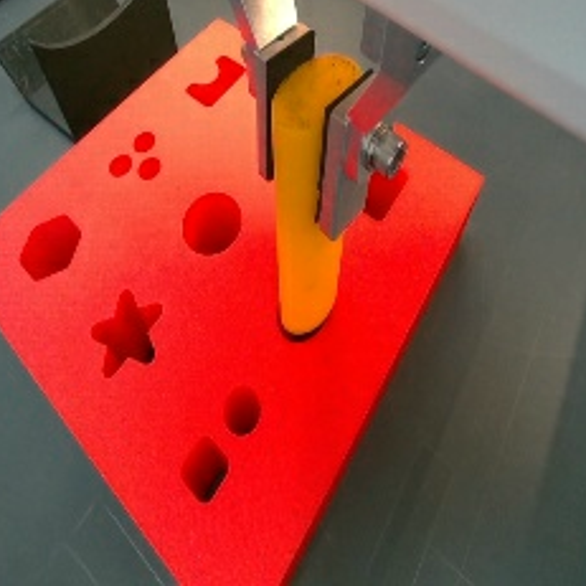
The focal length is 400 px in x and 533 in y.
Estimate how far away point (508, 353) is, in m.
0.245
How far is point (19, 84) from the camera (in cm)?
35.5
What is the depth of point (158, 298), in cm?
21.3
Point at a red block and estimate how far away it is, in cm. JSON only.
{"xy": [153, 333], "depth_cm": 20.4}
